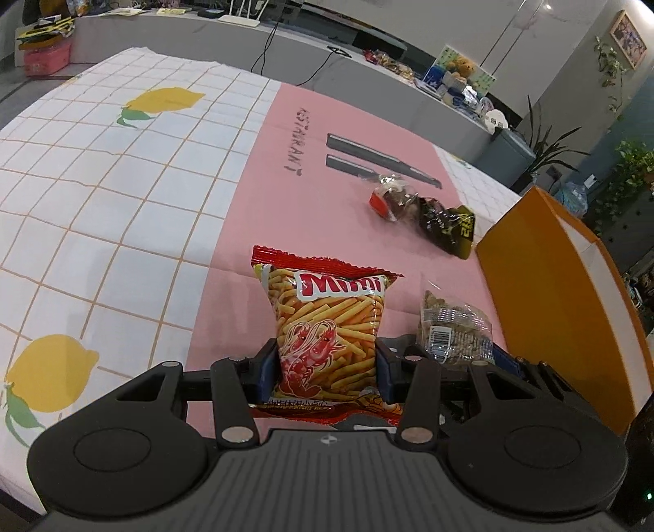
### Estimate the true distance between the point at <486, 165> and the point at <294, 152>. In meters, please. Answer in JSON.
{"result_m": 1.498}

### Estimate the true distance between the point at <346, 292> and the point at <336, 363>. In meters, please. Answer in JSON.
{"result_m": 0.032}

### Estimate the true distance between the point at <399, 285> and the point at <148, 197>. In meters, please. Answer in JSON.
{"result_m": 0.223}

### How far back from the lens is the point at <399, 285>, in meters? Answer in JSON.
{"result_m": 0.259}

